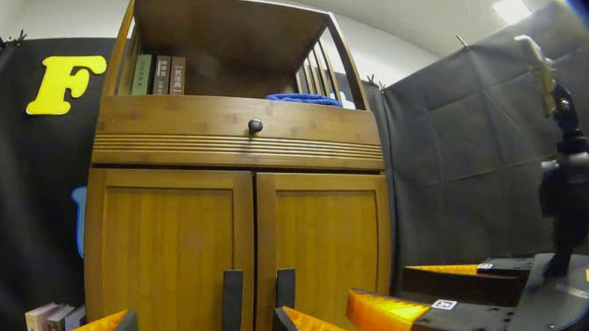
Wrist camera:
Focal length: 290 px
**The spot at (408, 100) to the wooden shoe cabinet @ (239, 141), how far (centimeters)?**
125.1 centimeters

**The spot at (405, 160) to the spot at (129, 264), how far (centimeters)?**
134.4 centimeters

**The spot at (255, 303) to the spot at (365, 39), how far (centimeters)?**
246.4 centimeters

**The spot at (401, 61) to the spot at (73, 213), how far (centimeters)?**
276.9 centimeters

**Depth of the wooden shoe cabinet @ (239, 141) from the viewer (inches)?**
19.0 inches

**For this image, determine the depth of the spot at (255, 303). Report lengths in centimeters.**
42.3 centimeters

